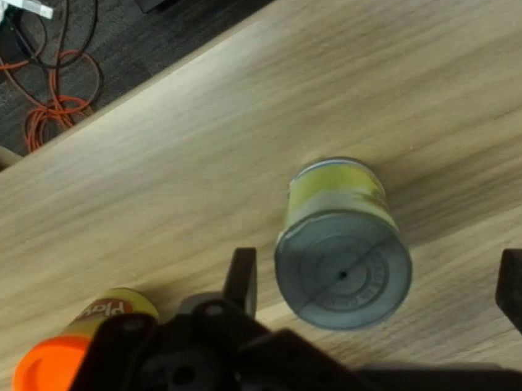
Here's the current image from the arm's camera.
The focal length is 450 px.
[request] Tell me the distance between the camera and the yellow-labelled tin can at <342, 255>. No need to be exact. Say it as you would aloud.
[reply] Six inches
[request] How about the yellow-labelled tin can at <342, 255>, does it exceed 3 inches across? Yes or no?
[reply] No
